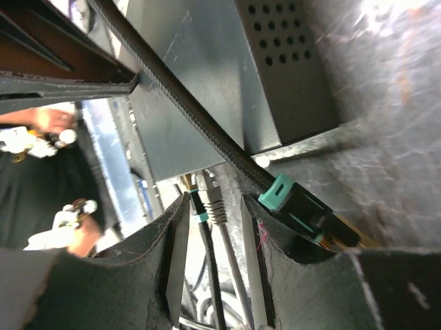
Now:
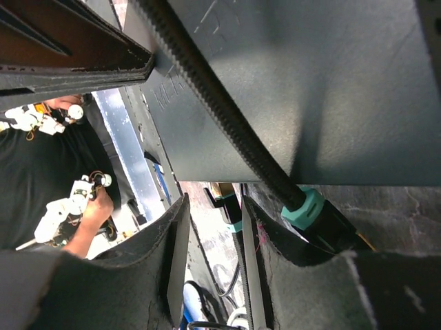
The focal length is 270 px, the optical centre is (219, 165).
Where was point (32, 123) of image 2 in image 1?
[22, 145]
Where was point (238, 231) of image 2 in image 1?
[204, 220]
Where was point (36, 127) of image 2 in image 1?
[26, 150]
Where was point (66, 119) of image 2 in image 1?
[57, 143]
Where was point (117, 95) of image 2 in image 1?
[108, 118]
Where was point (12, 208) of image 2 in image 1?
out of view
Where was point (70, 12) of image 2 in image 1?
[77, 40]
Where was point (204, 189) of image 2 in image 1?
[175, 185]
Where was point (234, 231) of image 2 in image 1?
[200, 221]
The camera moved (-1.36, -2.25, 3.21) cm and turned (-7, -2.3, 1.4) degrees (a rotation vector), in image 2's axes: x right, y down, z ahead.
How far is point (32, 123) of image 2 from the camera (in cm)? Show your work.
In image 1: (22, 145)
Lens distortion: small
With the camera's turn undone = (22, 145) rotated by (7, 2.3, -1.4) degrees = (34, 117)
Shift in y = 117 - 123 = -6 px, too small to triangulate
Depth ≈ 79.8 cm
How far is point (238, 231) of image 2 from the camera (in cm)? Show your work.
In image 1: (204, 220)
Lens distortion: small
With the camera's turn undone = (204, 220) rotated by (7, 2.3, -1.4) degrees = (216, 186)
Shift in y = 186 - 231 = -45 px
Pixels from centre = 186 - 165 = 21 px
Depth = (focal length * move down - pixels from centre * move ahead) / shift = (270 * (-2.25) - 21 * 3.21) / (-45) = (-607.5 - 67.41) / (-45) = -674.91 / (-45) = 15.0 cm
